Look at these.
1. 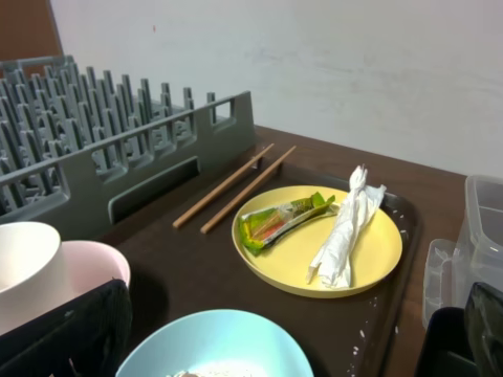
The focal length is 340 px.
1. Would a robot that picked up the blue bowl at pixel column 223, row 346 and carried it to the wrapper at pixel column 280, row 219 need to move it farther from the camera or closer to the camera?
farther
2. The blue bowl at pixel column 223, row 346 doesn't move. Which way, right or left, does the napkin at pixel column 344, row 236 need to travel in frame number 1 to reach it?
left
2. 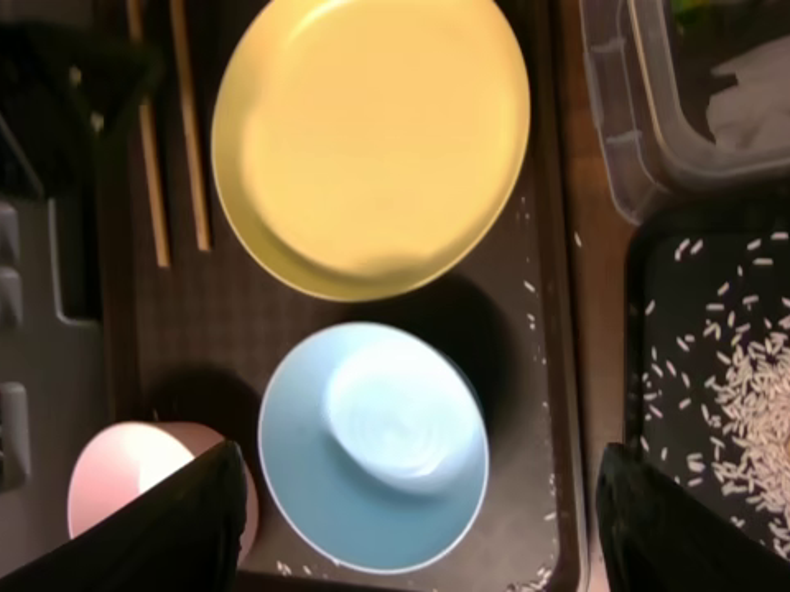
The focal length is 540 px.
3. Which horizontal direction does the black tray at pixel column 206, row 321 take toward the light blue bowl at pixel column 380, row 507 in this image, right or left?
right
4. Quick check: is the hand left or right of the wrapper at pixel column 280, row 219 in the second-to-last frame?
right
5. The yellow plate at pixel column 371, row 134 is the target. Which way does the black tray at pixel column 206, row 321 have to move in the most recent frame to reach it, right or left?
right
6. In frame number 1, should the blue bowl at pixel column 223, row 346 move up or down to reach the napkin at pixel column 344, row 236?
up
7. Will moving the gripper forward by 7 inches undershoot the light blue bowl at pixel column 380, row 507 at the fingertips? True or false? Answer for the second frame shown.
false
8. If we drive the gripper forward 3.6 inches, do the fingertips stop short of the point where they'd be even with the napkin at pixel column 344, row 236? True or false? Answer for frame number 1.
true
